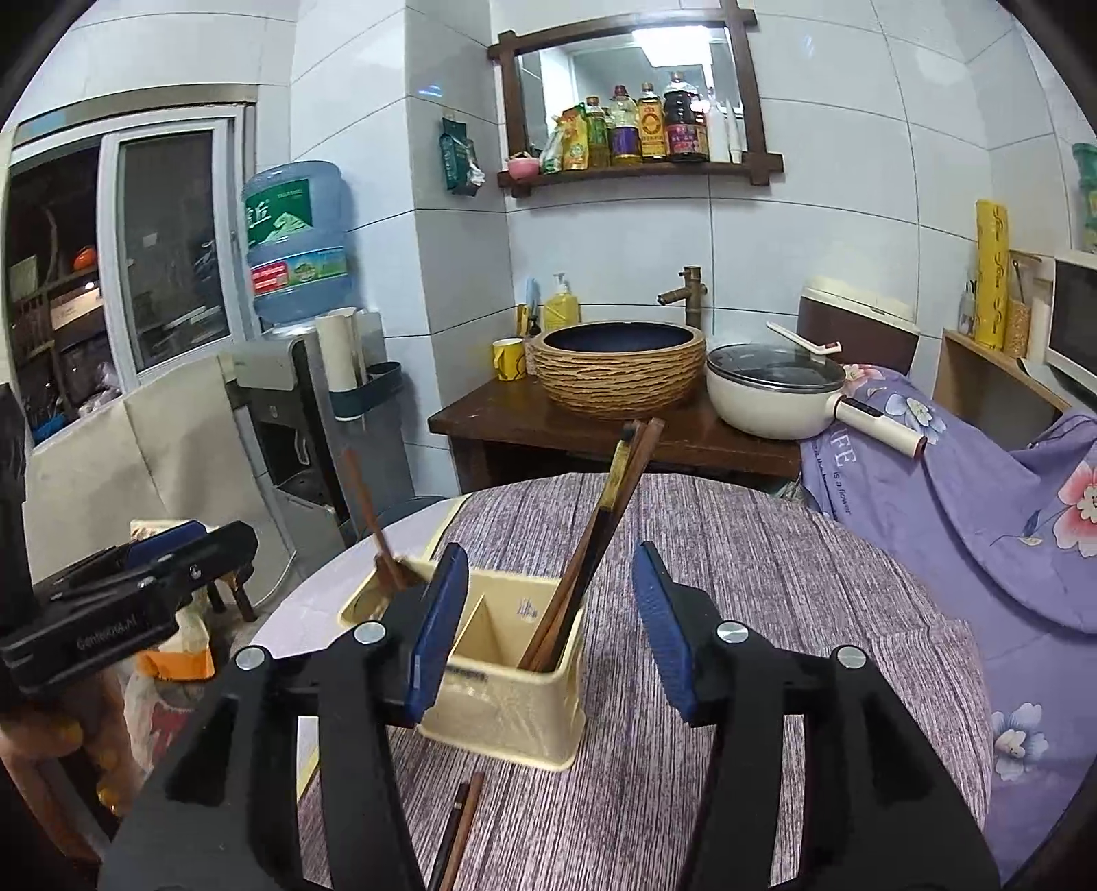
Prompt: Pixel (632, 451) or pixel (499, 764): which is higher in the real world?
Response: pixel (632, 451)

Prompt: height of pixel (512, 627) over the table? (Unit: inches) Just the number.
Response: 4.2

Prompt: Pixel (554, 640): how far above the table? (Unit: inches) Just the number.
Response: 5.3

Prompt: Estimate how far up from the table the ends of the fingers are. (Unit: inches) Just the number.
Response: 9.6

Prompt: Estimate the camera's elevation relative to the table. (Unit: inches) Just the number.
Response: 13.1

